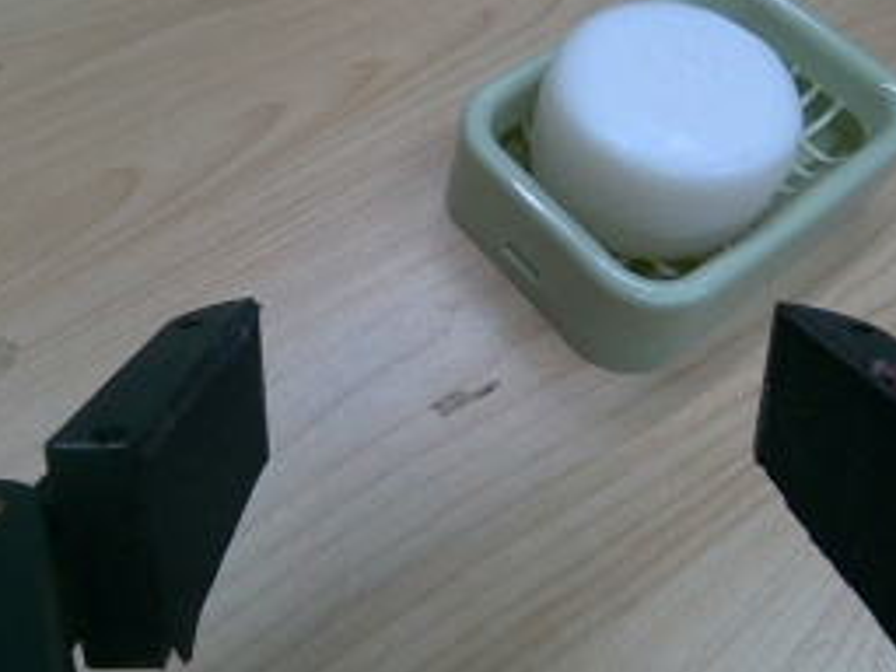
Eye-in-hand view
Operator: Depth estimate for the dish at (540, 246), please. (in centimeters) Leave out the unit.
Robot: 19.4
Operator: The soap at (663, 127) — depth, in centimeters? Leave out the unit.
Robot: 17.9
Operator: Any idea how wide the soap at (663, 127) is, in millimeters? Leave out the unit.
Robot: 66
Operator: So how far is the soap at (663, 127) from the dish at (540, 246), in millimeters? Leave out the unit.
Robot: 41
